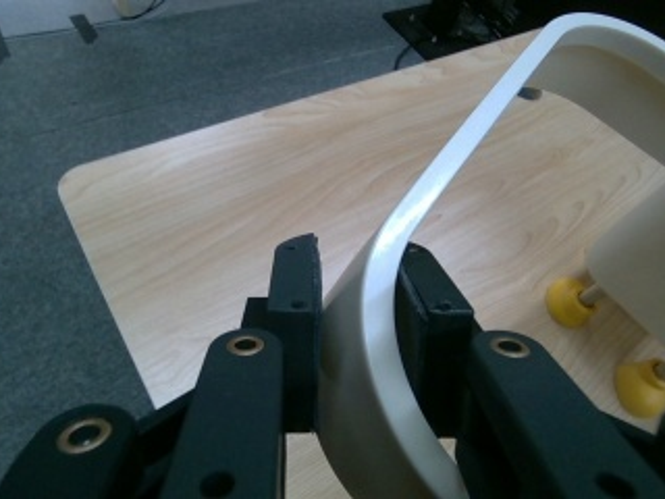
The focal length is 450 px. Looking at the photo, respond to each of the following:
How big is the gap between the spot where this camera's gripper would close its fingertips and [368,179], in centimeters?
34.8

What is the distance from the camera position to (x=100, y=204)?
0.371 metres

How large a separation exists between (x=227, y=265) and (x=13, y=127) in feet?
3.813

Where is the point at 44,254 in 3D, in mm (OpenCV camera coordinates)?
(-670, 12, 1011)

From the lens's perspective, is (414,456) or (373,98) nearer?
(414,456)

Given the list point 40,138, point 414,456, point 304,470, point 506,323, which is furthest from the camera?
point 40,138

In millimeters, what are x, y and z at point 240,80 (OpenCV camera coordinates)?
(-302, -551, 1451)

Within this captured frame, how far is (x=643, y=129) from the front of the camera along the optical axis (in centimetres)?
19.1

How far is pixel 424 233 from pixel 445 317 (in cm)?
36.3

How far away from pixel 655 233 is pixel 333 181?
257 millimetres

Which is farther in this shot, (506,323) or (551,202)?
(551,202)

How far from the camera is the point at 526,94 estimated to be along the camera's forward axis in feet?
1.910

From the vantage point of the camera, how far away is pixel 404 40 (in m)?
1.757

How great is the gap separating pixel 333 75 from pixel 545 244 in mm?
1269

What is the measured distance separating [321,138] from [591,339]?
12.48 inches

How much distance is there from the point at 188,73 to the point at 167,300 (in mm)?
1275

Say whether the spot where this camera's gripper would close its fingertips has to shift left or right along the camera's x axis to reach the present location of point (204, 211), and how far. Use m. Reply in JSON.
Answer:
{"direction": "left", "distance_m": 0.116}

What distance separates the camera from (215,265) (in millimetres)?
367

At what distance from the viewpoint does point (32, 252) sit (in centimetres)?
100.8

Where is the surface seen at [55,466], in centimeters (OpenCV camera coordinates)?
(-3.2, 2.5, 5.0)

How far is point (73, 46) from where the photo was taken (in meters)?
1.371

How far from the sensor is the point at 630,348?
0.419 metres

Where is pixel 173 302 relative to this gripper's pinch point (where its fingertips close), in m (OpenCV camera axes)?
(-0.127, 0.034, 0.229)

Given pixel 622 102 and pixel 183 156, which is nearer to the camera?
pixel 622 102

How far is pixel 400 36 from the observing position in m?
1.768

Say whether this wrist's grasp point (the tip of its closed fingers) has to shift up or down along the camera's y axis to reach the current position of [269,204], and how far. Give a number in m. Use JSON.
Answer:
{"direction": "up", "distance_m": 0.048}

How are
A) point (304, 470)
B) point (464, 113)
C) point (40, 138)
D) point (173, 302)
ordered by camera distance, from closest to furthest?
point (304, 470) → point (173, 302) → point (464, 113) → point (40, 138)
